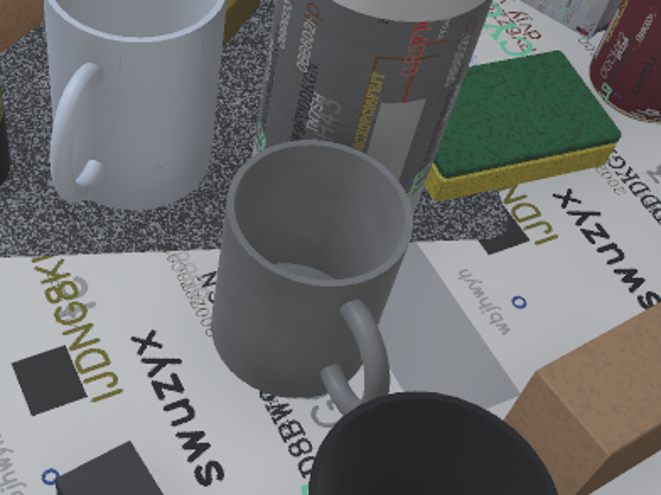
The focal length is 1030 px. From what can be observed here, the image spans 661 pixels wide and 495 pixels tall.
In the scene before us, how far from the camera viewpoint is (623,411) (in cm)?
42.3

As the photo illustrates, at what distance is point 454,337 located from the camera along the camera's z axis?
0.503 metres

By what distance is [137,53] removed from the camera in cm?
43.3

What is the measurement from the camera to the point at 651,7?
563 mm

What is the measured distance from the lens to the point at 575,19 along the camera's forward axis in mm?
649

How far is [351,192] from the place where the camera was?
0.458 metres

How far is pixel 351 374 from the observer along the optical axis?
0.474 metres

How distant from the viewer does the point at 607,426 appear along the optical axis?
16.42 inches
